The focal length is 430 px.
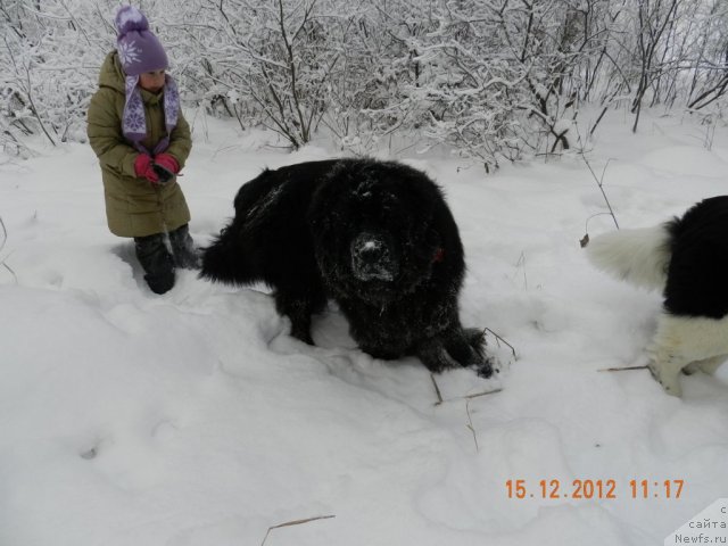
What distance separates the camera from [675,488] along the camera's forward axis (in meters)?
1.62

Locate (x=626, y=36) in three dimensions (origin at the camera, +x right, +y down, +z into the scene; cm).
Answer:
(381, -343, 619)

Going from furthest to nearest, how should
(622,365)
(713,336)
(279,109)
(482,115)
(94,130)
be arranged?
(279,109)
(482,115)
(94,130)
(622,365)
(713,336)

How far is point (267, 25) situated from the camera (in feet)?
15.9

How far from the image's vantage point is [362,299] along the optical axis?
233 centimetres

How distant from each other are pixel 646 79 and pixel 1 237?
6853 mm

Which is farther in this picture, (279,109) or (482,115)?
(279,109)

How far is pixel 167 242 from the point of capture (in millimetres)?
3209

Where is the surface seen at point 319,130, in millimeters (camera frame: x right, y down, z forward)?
(-667, -2120, 6320)

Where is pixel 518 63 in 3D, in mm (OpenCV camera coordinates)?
(1689, -2300, 4664)

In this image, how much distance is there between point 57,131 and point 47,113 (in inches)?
12.3

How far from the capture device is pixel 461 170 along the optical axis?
5105 millimetres

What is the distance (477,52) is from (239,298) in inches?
163

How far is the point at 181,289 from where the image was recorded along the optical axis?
323cm

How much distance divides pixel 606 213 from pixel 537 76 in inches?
71.7

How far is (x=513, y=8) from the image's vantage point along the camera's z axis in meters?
4.38

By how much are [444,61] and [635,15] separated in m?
2.67

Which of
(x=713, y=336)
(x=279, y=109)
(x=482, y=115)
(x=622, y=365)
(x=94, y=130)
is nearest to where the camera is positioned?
(x=713, y=336)

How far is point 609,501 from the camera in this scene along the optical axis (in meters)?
1.58

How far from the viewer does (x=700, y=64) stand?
17.5 ft

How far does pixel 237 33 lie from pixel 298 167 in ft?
11.0

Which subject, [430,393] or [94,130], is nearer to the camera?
[430,393]

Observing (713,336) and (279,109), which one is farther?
(279,109)
